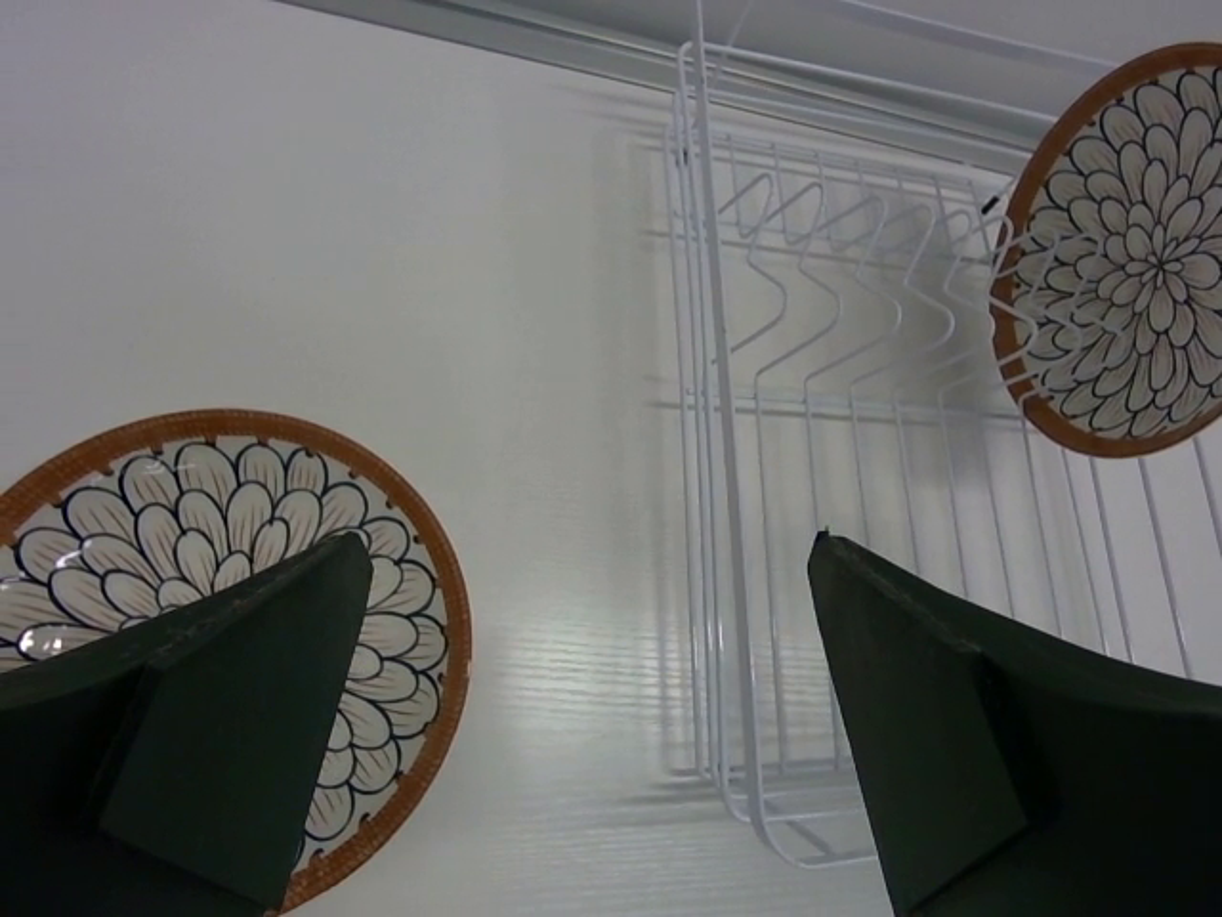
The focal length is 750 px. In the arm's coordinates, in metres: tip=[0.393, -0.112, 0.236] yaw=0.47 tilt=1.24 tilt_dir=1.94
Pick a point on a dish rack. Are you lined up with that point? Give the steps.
Dish rack: pixel (711, 574)
Going straight down, the gripper lands at: (474, 652)
Offset right in the image ≈ 0.126 m
Offset up in the image ≈ 0.046 m
Image right, in the arm's axes = (cos(yaw), sin(yaw)) = (cos(0.47), sin(0.47)) = (0.892, 0.453)
Image up, in the arm's axes = (-sin(yaw), cos(yaw)) = (-0.453, 0.892)
Move = offset right × image right + offset up × image up = 0.126 × (0.892, 0.453) + 0.046 × (-0.453, 0.892) = (0.092, 0.098) m
Target = tip + move = (0.393, -0.112) + (0.092, 0.098) = (0.485, -0.014) m
Distance to move = √(0.092² + 0.098²) = 0.134 m
Lined up (within 0.02 m)? 0.134 ≥ 0.02, so no
